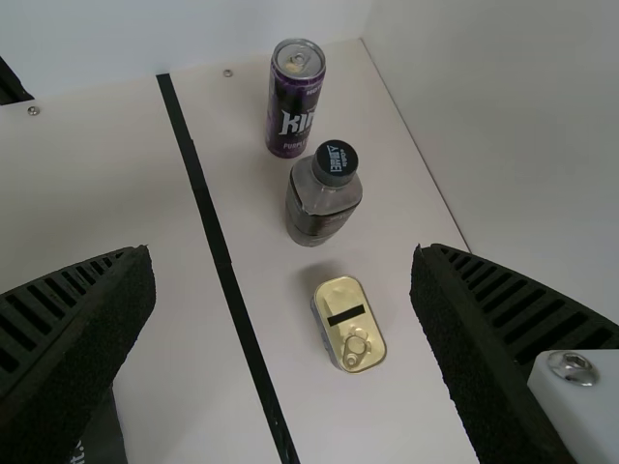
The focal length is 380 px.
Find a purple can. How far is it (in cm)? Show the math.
Position in the image: (295, 97)
Opposite edges: (269, 96), (317, 100)
Apparent size = √((317 - 269)² + (100 - 96)²) = 48 px
Actual size ≈ 5.3 cm
Depth = focal length · actual size / apparent size = 380 · 5.3 / 48 = 42.0 cm
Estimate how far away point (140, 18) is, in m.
0.447
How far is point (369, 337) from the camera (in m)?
0.405
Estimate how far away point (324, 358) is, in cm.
43.6
